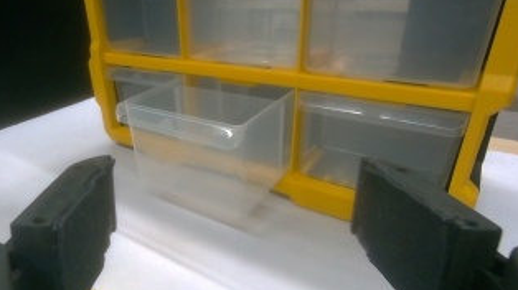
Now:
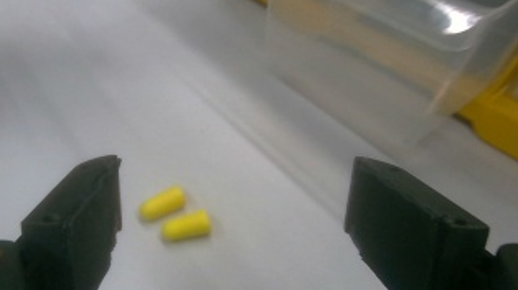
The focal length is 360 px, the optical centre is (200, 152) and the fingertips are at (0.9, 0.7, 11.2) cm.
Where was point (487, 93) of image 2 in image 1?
[287, 175]
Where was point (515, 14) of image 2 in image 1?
[262, 123]
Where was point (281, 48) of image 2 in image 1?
[150, 174]
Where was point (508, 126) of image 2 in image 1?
[307, 192]
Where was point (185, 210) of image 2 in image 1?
out of view
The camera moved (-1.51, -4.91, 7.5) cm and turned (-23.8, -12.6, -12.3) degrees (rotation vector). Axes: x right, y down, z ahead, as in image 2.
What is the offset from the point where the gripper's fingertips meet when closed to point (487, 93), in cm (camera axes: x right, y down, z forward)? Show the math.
Match in image 1: (287, 175)
Lens distortion: small
Without the rotation = (287, 175) rotated by (23.8, 12.6, 12.3) degrees = (394, 47)
Shift in x = 394 - 487 = -93 px
Pixels from centre = 394 - 200 = 194 px
Depth = (focal length * move right - pixels from centre * move ahead) / shift = (360 * (-1.51) - 194 * 7.5) / (-93) = (-543.6 - 1455) / (-93) = -1998.6 / (-93) = 21.5 cm
Right of the camera: about 17.3 cm
Down from the camera: about -3.6 cm
Offset = (right, down, depth) - fingertips = (17.3, -3.6, 21.5) - (0.9, 0.7, 11.2) = (16.4, -4.3, 10.3) cm
Between the fingers? no
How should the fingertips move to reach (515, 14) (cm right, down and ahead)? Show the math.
Match in image 1: (262, 123)
Lens distortion: small
Without the rotation = (262, 123) rotated by (23.8, 12.6, 12.3) degrees = (387, -23)
Shift in x = 387 - 515 = -128 px
Pixels from centre = 387 - 200 = 187 px
Depth = (focal length * move right - pixels from centre * move ahead) / shift = (360 * (-1.51) - 187 * 7.5) / (-128) = (-543.6 - 1402.5) / (-128) = -1946.1 / (-128) = 15.2 cm
Right of the camera = (x - centre x) * depth / focal length = (515 - 200) * 15.2 / 360 = 13.3 cm
Down from the camera = (y - centre y) * depth / focal length = (14 - 152) * 15.2 / 360 = -5.8 cm
Offset = (right, down, depth) - fingertips = (13.3, -5.8, 15.2) - (0.9, 0.7, 11.2) = (12.4, -6.5, 4.0) cm
Between the fingers? no
